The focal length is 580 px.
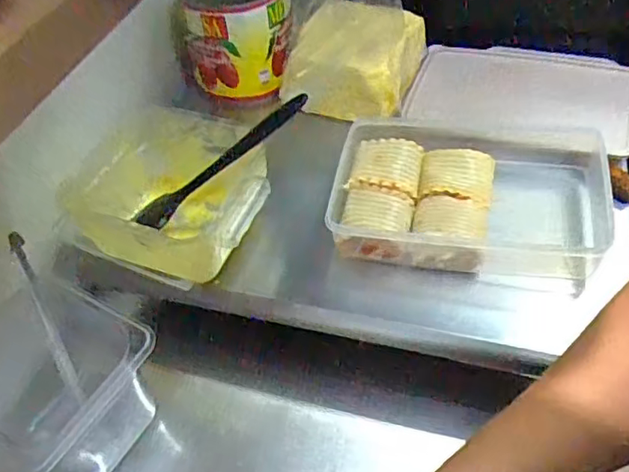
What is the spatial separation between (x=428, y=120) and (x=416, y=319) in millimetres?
270

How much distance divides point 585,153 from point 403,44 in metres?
0.260

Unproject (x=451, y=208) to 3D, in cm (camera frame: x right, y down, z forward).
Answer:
(15.4, -3.1, 65.2)

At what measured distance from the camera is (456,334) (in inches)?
23.14

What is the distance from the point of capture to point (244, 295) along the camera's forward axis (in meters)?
0.630

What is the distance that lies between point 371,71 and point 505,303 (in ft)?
1.058

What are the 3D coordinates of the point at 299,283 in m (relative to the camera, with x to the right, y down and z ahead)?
(-0.016, 0.052, 0.643)

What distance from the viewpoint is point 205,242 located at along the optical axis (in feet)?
1.884

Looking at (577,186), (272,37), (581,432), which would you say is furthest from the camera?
(272,37)

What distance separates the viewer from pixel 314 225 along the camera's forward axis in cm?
72.3

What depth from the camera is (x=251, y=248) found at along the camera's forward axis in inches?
26.30

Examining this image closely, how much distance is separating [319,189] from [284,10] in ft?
0.780

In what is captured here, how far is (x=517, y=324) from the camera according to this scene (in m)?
0.600

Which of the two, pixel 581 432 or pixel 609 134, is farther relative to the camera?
pixel 609 134

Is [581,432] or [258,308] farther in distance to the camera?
[258,308]

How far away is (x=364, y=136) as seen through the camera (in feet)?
2.317

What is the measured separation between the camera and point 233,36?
0.746 m

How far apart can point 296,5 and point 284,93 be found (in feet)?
0.666

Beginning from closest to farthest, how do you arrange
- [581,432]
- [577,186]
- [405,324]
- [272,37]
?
[581,432], [405,324], [577,186], [272,37]

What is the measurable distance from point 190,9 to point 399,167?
1.082ft

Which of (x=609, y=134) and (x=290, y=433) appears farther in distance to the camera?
(x=609, y=134)

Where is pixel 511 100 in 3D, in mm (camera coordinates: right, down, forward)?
(276, -191, 820)

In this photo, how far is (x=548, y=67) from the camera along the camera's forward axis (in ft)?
2.636
